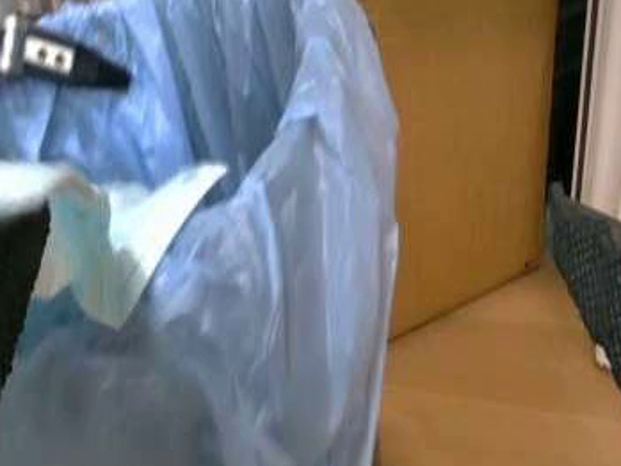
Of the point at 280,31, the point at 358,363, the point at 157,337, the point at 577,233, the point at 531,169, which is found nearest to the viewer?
the point at 577,233

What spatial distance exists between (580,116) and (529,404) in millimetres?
285

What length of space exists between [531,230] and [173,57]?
0.649 m

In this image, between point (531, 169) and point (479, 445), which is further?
point (531, 169)

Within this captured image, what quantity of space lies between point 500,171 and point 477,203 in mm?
44

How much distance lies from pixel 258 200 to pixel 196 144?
0.204 m

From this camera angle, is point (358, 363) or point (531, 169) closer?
point (358, 363)

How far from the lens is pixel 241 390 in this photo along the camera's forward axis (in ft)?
0.520

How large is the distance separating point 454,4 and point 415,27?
0.178ft

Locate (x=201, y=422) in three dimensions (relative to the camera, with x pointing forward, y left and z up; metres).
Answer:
(0.155, 0.030, -0.038)

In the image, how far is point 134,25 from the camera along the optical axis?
330mm

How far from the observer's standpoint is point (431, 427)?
2.241 ft

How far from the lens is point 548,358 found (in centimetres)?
75.2

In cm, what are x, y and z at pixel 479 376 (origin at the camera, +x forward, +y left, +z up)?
(73.9, -20.2, -13.0)

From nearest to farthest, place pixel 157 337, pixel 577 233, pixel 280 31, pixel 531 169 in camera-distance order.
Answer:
pixel 577 233 < pixel 157 337 < pixel 280 31 < pixel 531 169

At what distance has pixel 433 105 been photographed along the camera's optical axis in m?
0.716

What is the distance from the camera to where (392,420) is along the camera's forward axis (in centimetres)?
69.9

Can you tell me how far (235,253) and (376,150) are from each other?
69 millimetres

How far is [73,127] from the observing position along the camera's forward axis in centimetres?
33.9

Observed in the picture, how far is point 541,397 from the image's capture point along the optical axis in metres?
0.706

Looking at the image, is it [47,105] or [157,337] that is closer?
[157,337]

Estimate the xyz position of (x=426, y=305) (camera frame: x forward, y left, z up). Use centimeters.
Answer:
(79.5, -15.0, -7.1)

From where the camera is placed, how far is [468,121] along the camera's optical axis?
2.451ft
